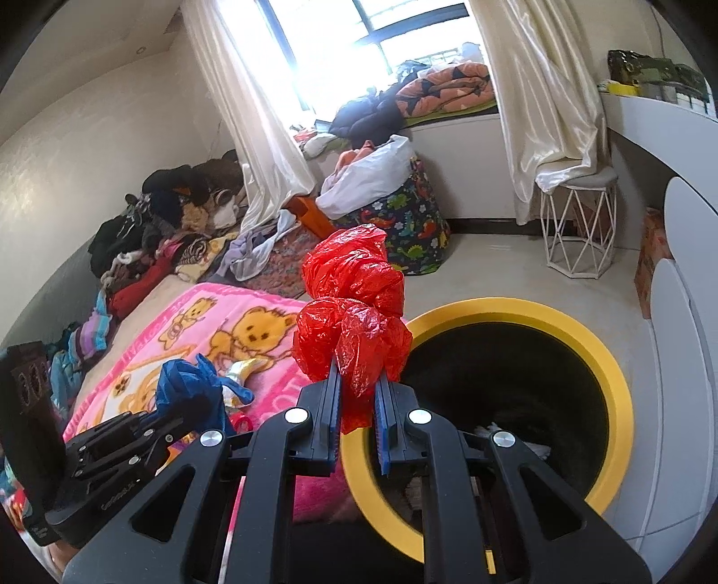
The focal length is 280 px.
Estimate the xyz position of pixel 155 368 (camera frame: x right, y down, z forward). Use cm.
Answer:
(-48.9, 17.9, 51.9)

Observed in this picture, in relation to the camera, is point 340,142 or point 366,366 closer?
point 366,366

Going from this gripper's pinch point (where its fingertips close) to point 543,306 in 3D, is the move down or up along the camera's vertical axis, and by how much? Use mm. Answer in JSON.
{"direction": "up", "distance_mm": 23}

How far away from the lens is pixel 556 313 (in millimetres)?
241

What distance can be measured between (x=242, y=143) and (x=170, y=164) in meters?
1.038

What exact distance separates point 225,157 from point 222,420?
2271mm

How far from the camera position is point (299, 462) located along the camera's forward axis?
6.4cm

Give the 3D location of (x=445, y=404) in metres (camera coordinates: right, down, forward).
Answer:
(0.111, 0.139, 0.318)

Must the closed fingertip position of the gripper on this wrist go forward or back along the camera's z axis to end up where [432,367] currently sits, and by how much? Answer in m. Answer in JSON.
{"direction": "forward", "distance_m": 0.167}

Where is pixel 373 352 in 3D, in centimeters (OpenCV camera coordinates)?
(0.6, 2.3, 10.8)

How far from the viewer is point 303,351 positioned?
0.427 ft

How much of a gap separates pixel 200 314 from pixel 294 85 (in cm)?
244.9

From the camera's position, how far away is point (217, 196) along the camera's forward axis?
157.9 centimetres

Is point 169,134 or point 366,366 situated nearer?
point 366,366

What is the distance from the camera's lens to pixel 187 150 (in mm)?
1998

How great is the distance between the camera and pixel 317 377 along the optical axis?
0.128m

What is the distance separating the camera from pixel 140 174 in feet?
5.510

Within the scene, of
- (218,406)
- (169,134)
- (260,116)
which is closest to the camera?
(218,406)

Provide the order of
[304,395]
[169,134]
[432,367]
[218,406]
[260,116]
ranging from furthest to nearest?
[169,134], [260,116], [432,367], [218,406], [304,395]

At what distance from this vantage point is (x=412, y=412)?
0.079 metres

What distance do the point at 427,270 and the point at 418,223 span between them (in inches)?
9.46

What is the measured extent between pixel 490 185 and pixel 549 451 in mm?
1252

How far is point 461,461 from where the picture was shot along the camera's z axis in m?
0.057

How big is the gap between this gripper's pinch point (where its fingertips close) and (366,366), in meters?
0.026

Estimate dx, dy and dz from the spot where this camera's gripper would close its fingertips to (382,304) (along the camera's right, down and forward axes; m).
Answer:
(0.011, -0.031, 0.010)

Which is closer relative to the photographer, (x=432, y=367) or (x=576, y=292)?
(x=432, y=367)

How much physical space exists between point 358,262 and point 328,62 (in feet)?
8.367
